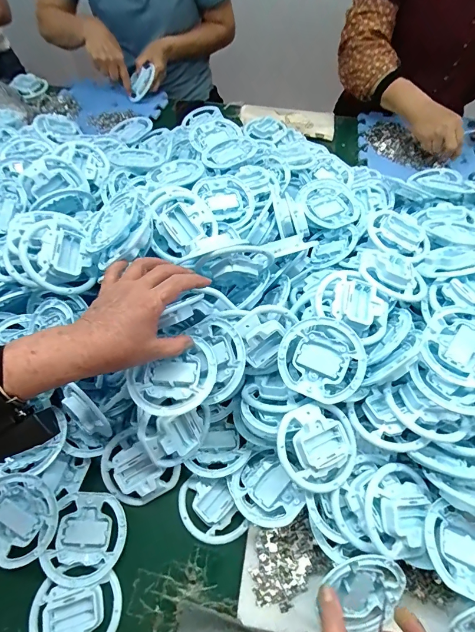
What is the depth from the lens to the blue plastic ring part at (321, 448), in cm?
42.8
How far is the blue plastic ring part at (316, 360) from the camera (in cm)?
44.8
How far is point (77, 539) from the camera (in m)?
0.45
